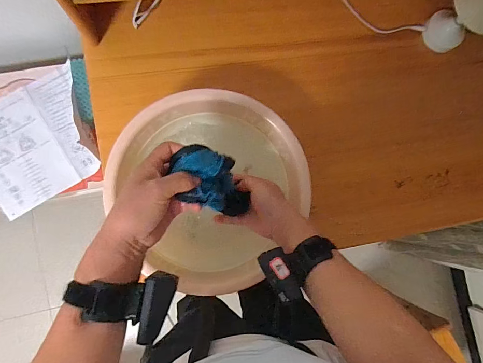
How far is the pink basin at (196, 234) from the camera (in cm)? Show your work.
Edge pixels: (103, 191), (311, 191)
Real size ≈ 35.2 cm
Apparent size = 311 − 103 = 208 px
Focal length ≈ 310 px
Distance = focal length × real size ÷ apparent size = 310 × 35.2 ÷ 208 = 52.5 cm
